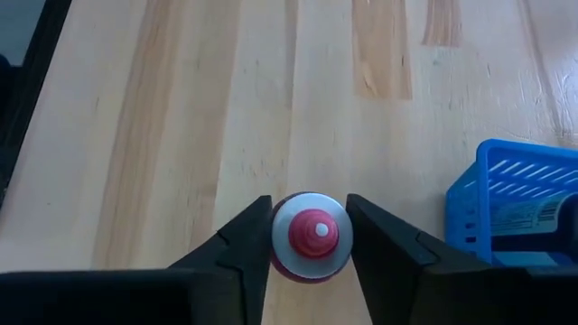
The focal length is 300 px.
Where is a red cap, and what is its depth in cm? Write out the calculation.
Pixel: (313, 230)
Opposite edges: (313, 208), (313, 258)
Size in pixels = 258 - 208 = 50 px
Physical size: about 1.5 cm
Distance from the camera = focal length * physical size / size in pixels = 300 * 1.5 / 50 = 9.0 cm
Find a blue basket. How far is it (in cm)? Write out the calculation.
Pixel: (520, 171)
Opposite edges: (445, 235), (554, 147)
Size in pixels = sqrt((554 - 445)^2 + (235 - 147)^2) = 140 px
Physical size: about 7.2 cm
Distance from the camera = focal length * physical size / size in pixels = 300 * 7.2 / 140 = 15.4 cm
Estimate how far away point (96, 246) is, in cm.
18.5
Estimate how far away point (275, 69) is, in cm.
22.2
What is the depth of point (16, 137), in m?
0.205
